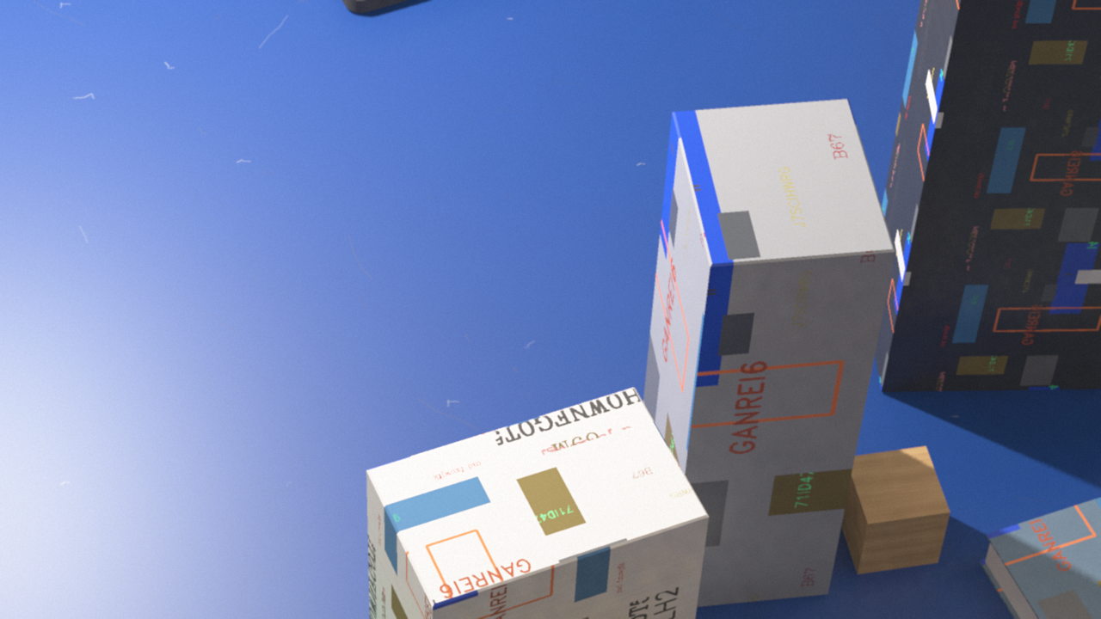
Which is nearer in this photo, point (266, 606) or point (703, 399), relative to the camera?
point (703, 399)

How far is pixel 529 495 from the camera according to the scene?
952mm

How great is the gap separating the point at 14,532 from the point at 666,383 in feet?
0.925

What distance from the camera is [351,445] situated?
3.837 feet

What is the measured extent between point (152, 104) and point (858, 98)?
0.341 metres

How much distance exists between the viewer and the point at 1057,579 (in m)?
1.113

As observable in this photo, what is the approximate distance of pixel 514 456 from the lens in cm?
96.4

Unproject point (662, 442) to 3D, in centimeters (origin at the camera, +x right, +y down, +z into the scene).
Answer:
(4.0, 4.7, 97.0)

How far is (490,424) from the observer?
1.180 metres

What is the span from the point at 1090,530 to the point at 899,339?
0.381 feet

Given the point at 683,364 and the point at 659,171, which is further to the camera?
the point at 659,171

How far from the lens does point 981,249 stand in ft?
3.714

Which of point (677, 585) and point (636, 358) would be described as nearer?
point (677, 585)

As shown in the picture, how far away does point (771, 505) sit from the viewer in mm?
1074

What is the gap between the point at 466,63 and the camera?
1.329 m

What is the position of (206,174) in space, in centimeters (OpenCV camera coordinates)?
(-16.1, -6.3, 127.3)

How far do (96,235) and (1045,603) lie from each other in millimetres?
458
